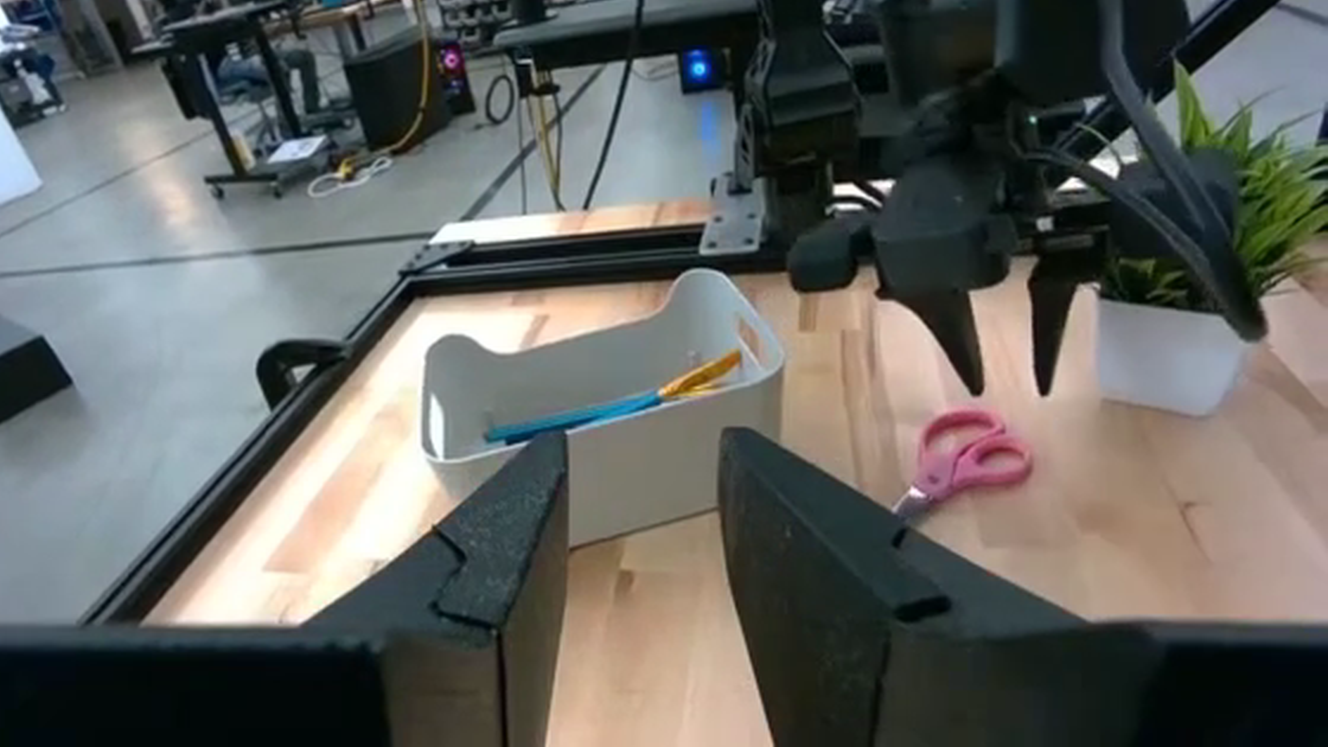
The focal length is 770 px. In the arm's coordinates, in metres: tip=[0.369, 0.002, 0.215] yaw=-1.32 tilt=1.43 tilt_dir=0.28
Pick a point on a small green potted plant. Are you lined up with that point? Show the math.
Small green potted plant: pixel (1167, 354)
Going straight down, the gripper lands: below the picture
Gap right in the picture ≈ 0.268 m
Gap up in the picture ≈ 0.257 m
Picture right, in the arm's axes = (cos(yaw), sin(yaw)) = (cos(-1.32), sin(-1.32)) = (0.248, -0.969)
Picture up, in the arm's axes = (-sin(yaw), cos(yaw)) = (0.969, 0.248)
Move = gap right × picture right + gap up × picture up = 0.268 × (0.248, -0.969) + 0.257 × (0.969, 0.248) = (0.315, -0.196) m
Goal = tip + move = (0.369, 0.002) + (0.315, -0.196) = (0.684, -0.194) m
Length of the move = √(0.315² + (-0.196)²) = 0.371 m
Lined up (within 0.02 m)? 0.371 ≥ 0.02, so no
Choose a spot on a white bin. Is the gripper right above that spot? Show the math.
White bin: pixel (641, 465)
Going straight down, the gripper lands: below the picture
Gap right in the picture ≈ -0.013 m
Gap up in the picture ≈ 0.227 m
Picture right, in the arm's axes = (cos(yaw), sin(yaw)) = (cos(-1.32), sin(-1.32)) = (0.248, -0.969)
Picture up, in the arm's axes = (-sin(yaw), cos(yaw)) = (0.969, 0.248)
Move = gap right × picture right + gap up × picture up = -0.013 × (0.248, -0.969) + 0.227 × (0.969, 0.248) = (0.217, 0.069) m
Goal = tip + move = (0.369, 0.002) + (0.217, 0.069) = (0.586, 0.071) m
Length of the move = √(0.217² + 0.069²) = 0.228 m
Lined up (within 0.02 m)? 0.228 ≥ 0.02, so no
